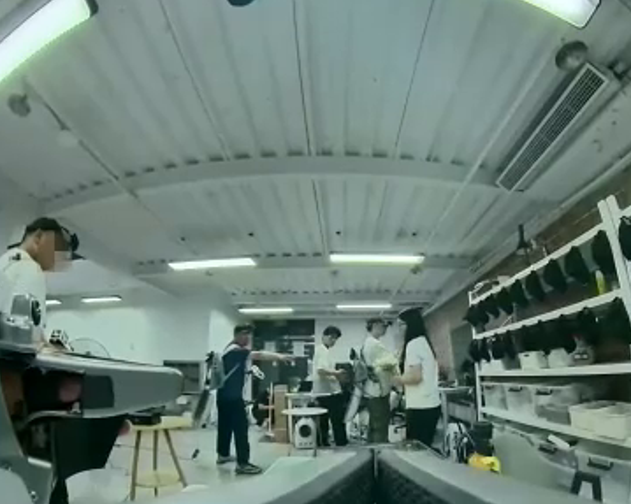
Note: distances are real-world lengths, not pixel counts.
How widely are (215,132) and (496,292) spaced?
9.586 ft

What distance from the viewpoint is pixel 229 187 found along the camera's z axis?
2910mm

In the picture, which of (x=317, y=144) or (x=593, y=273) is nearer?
(x=593, y=273)

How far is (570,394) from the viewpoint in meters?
1.122

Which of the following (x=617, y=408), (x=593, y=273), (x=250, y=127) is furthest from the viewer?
(x=250, y=127)

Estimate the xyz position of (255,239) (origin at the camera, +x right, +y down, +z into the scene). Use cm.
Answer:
(-86.0, -18.7, 398.0)

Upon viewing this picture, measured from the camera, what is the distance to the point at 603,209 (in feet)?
3.478

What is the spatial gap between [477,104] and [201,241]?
375.9 centimetres

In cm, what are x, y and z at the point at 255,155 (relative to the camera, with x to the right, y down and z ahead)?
(-55.5, -88.7, 252.2)

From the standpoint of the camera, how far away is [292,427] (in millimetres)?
3538

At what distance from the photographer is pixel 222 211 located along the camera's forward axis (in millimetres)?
3330

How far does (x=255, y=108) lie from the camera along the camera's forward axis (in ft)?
6.743

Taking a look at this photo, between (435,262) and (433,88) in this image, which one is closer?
(433,88)

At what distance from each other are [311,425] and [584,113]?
4.454 meters

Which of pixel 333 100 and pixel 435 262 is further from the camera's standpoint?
pixel 435 262

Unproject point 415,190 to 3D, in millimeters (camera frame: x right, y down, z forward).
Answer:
(1036, -691, 2758)

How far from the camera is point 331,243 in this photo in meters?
4.018

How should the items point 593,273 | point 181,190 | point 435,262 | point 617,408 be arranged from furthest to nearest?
point 435,262 > point 181,190 > point 593,273 > point 617,408

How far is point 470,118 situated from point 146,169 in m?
2.949

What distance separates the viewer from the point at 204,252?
14.189 ft

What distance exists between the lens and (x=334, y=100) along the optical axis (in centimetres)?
195.2

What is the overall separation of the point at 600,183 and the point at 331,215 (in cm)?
281.9

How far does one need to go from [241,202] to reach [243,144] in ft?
2.873
